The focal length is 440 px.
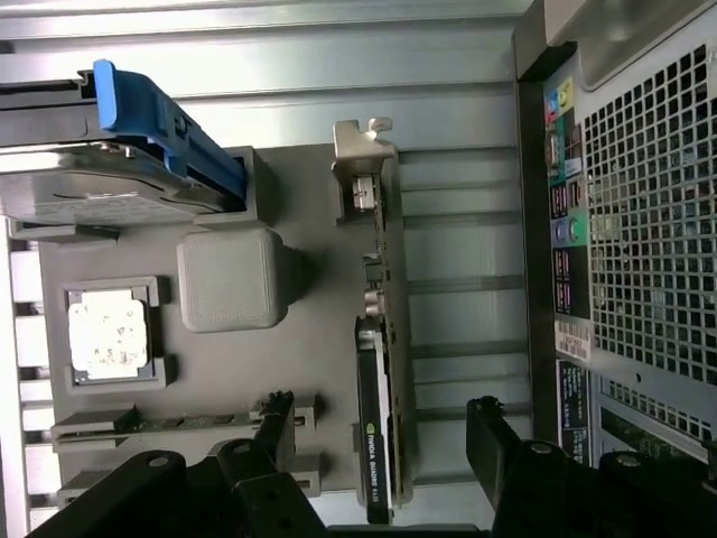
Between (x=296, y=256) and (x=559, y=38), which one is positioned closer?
(x=559, y=38)

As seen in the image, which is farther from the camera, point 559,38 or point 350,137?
point 559,38

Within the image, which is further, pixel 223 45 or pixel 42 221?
pixel 223 45

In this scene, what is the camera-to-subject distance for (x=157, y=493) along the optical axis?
8.9 cm

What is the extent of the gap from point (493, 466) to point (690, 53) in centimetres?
14.8

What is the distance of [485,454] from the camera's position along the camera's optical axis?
0.12m

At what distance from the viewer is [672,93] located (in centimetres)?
15.5

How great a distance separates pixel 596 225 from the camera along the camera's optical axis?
207mm

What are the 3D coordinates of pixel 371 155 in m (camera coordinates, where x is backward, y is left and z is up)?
(-0.146, -0.005, 0.039)

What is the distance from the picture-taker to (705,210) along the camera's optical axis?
145 millimetres

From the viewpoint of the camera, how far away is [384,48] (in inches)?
10.52

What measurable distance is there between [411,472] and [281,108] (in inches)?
9.22

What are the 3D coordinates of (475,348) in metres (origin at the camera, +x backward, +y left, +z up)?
(-0.273, -0.073, -0.046)

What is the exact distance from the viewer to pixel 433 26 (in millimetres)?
267

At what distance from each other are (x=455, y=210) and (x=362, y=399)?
136 mm

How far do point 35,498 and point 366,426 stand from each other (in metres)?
0.24

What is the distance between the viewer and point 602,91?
7.74 inches

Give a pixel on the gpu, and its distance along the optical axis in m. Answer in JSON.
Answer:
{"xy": [375, 376], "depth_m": 0.191}

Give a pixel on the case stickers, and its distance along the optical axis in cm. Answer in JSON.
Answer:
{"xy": [571, 337], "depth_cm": 23.6}
